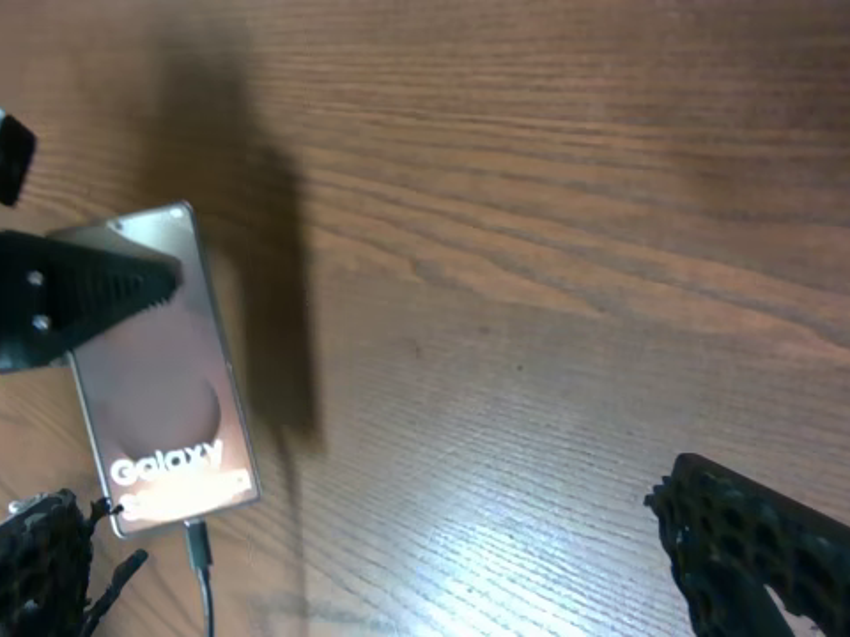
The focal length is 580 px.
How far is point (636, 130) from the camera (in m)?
0.261
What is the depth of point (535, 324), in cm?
27.8
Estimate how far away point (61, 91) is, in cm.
50.4
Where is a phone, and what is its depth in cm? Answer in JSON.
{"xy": [153, 368], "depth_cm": 29.4}
